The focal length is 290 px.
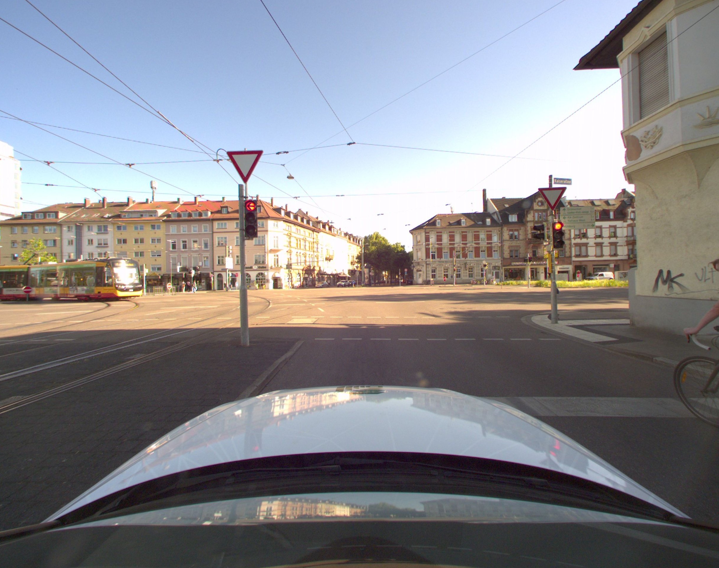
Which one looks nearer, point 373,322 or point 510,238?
point 373,322

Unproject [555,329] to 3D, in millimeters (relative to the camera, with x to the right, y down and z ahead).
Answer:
(5468, 1254, 8170)

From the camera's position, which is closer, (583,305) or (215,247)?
(583,305)

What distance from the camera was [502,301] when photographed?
16463 mm

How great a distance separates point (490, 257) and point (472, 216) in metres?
9.69

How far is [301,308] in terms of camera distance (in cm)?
1404

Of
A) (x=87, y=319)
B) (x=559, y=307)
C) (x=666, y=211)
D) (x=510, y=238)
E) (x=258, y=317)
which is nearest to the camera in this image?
(x=666, y=211)

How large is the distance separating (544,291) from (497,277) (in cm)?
3600

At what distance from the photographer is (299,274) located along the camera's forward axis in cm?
6705

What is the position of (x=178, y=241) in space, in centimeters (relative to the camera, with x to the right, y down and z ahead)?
(-3677, -856, 5760)

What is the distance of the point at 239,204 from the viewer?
623cm

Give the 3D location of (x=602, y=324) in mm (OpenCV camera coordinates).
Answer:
(6851, 1120, 8255)

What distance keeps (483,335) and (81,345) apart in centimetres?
958

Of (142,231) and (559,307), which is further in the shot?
(142,231)

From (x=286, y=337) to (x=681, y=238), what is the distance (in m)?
9.37

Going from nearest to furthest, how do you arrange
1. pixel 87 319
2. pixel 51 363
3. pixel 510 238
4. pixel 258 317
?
1. pixel 51 363
2. pixel 258 317
3. pixel 87 319
4. pixel 510 238

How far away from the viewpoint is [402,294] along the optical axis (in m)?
23.6

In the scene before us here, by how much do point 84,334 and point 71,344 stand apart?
6.31 ft

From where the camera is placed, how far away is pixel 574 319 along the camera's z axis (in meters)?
9.36

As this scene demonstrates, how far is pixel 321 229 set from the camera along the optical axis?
77034 millimetres

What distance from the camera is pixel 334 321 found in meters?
9.69

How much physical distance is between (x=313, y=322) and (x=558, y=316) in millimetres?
8475

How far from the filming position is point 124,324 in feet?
32.3
